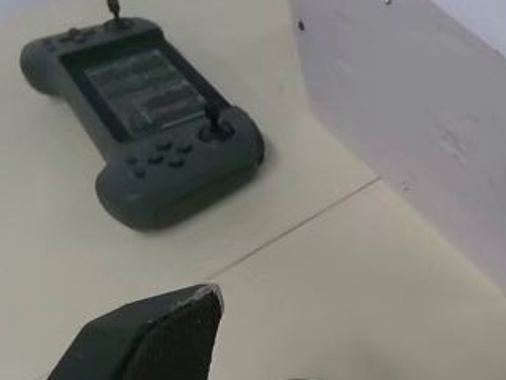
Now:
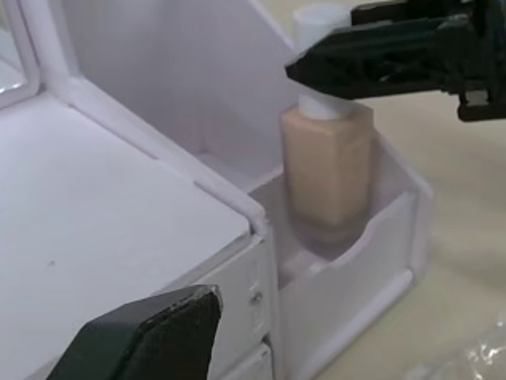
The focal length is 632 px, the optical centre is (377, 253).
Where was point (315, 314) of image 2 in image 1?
out of view
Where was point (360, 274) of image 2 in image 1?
out of view
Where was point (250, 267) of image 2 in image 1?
out of view
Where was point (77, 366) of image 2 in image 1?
on the gripper
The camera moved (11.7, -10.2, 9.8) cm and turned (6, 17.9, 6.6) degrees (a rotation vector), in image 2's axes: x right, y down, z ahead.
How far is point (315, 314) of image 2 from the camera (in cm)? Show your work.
Match in image 1: out of view, so can't triangulate
Depth ≈ 28.6 cm
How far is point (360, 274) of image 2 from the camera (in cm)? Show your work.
Match in image 1: out of view, so can't triangulate
Depth ≈ 30.5 cm
